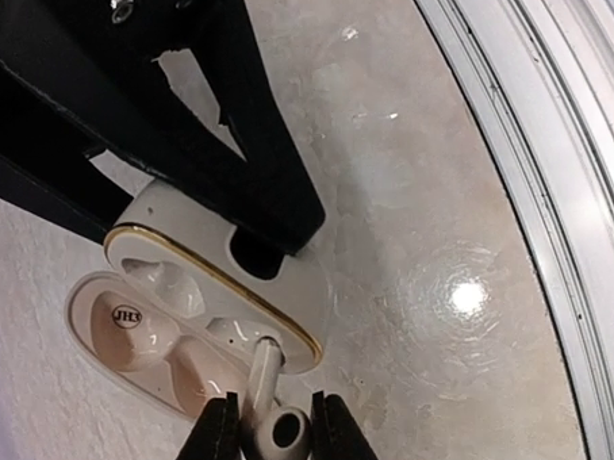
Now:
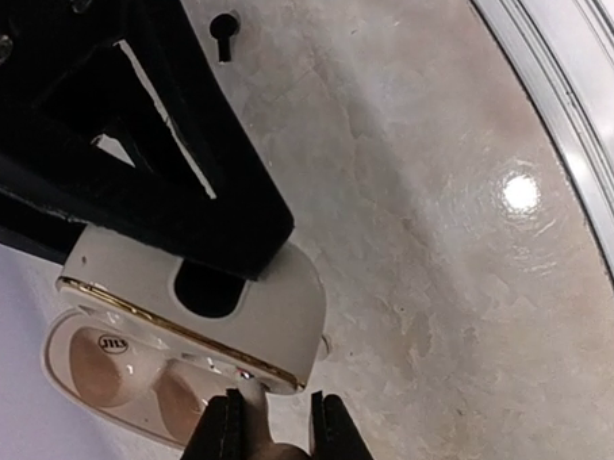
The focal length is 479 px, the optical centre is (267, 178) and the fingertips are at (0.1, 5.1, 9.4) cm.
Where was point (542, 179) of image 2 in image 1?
[510, 271]
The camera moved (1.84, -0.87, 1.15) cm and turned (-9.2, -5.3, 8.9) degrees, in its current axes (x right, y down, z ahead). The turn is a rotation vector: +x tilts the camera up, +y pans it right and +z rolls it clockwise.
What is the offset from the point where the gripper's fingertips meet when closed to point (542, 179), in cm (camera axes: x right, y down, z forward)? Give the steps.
Match in image 1: (510, 271)
Lens distortion: large, but it mostly cancels out here
With the camera's turn undone = (510, 271) rotated by (9.2, 5.3, -8.9) degrees = (571, 152)
Disparity in x = 571 − 542 = 29 px
Pixels from centre = 571 − 267 = 304 px
Depth = (focal length × move right − pixels from centre × move ahead) ÷ disparity = (479 × 1.84 − 304 × 1.15) ÷ 29 = (881.36 − 349.6) ÷ 29 = 531.76 ÷ 29 = 18.3 cm
Right of the camera ≈ 11.8 cm
Down from the camera ≈ 0.1 cm
From the fingertips = (right, down, depth) − fingertips = (11.8, 0.1, 18.3) − (0.1, 5.1, 9.4) = (11.7, -5.0, 8.9) cm
Between the fingers? no
